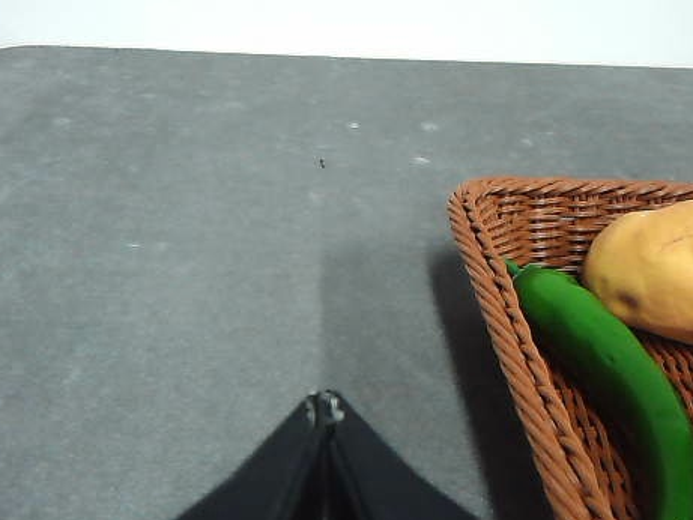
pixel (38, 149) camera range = 0.509 meters
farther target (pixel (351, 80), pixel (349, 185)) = pixel (351, 80)
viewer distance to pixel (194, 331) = 0.336 meters
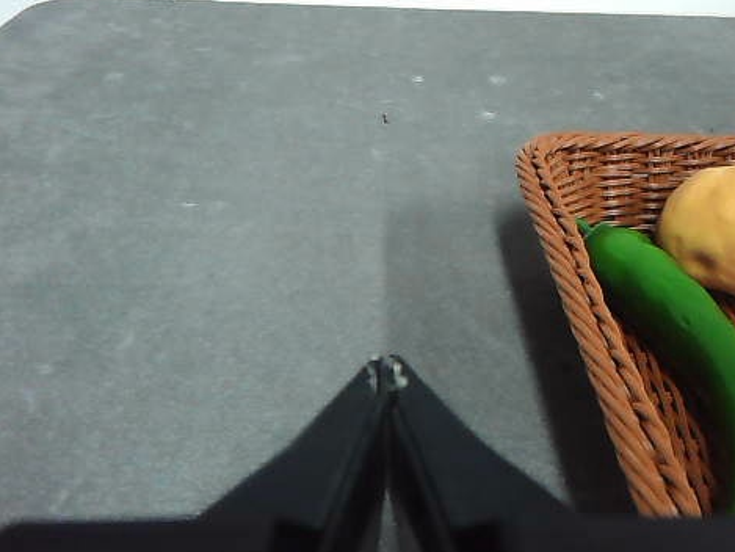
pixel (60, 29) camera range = 0.654 meters
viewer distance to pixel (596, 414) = 0.286 meters
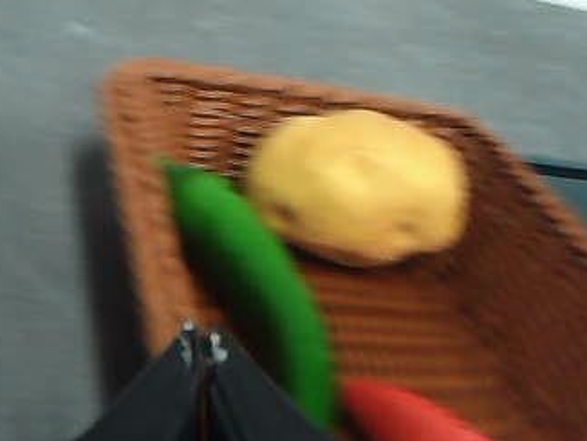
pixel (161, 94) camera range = 0.353 meters
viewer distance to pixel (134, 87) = 0.337 meters
